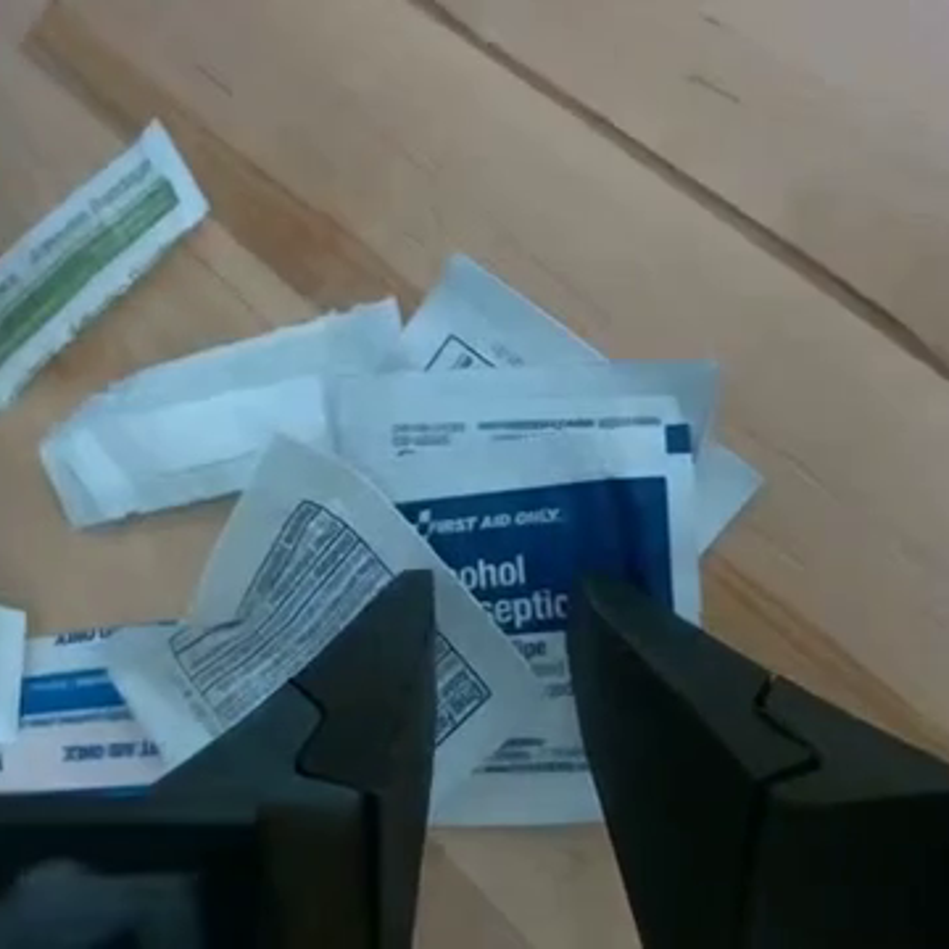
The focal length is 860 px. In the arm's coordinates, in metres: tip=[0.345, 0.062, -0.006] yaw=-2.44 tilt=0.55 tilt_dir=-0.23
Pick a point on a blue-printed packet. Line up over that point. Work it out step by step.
Blue-printed packet: pixel (552, 502)
Spot straight below the gripper: (528, 615)
Error right in the picture ≈ 0.003 m
Error up in the picture ≈ 0.014 m
Picture right, in the arm's axes = (cos(yaw), sin(yaw)) = (cos(-2.44), sin(-2.44)) = (-0.764, -0.645)
Picture up, in the arm's axes = (-sin(yaw), cos(yaw)) = (0.645, -0.764)
Move = error right · picture right + error up · picture up = 0.003 · (-0.764, -0.645) + 0.014 · (0.645, -0.764) = (0.007, -0.013) m
Goal = tip + move = (0.345, 0.062) + (0.007, -0.013) = (0.352, 0.049) m
Length of the move = √(0.007² + (-0.013)²) = 0.015 m
Lined up before moving (within 0.02 m)? 0.015 < 0.02, so yes
